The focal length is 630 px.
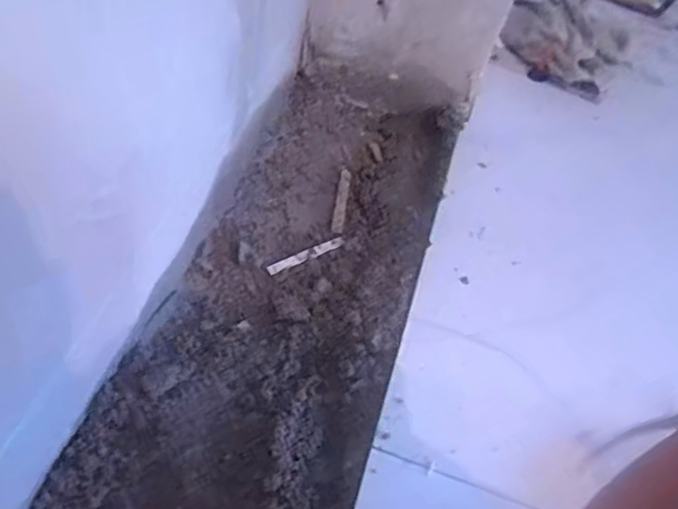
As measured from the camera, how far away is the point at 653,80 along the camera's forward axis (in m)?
1.089

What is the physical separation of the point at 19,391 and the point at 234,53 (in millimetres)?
420

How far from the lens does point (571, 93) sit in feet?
3.540

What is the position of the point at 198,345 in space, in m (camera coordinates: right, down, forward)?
(-0.167, 0.108, 0.735)

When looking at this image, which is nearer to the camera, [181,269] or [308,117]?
[181,269]

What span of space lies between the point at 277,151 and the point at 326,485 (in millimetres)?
522

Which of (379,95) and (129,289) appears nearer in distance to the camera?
(129,289)

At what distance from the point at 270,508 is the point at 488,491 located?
0.226 metres

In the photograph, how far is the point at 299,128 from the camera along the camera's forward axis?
1.006 m

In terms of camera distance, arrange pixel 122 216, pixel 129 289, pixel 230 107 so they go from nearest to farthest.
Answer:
pixel 122 216 < pixel 129 289 < pixel 230 107

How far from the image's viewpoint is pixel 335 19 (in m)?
0.951

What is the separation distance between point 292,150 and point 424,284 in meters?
0.318

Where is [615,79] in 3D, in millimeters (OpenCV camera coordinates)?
(448, -284, 1055)

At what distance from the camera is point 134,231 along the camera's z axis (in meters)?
0.588

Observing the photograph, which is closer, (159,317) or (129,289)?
(129,289)

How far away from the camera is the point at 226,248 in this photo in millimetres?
835

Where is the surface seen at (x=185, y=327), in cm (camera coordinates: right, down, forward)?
(-18.6, 8.8, 75.0)

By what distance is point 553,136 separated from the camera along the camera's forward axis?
3.842 feet

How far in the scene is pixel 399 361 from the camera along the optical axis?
2.401ft

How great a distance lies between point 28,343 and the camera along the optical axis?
45.8cm

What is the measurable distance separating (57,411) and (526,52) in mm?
927

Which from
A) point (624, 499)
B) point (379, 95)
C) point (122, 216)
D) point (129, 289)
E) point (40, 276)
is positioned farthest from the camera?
point (379, 95)

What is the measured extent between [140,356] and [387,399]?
0.282 m
